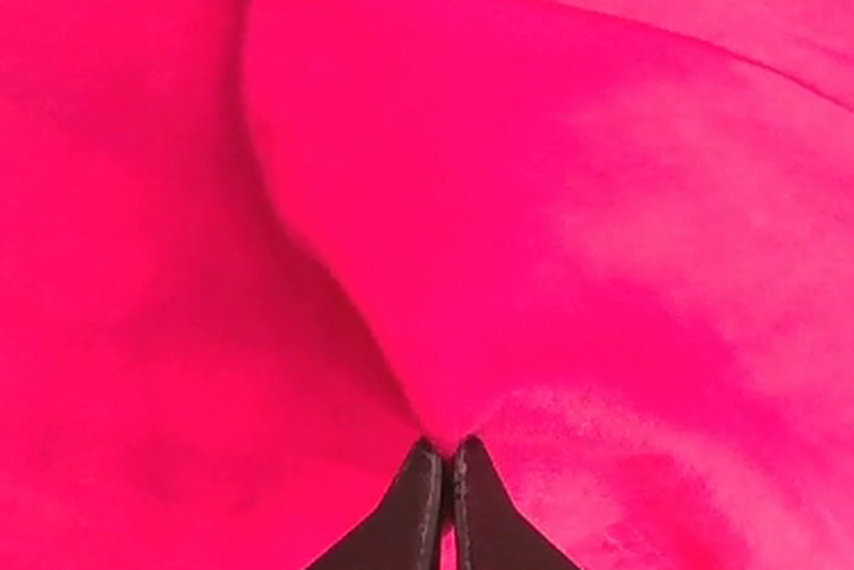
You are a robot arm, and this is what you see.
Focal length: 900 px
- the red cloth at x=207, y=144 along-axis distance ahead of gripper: 0.058 m
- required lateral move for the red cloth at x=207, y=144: Left
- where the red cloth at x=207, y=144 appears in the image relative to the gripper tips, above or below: Above
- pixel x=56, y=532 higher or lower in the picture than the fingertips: Lower
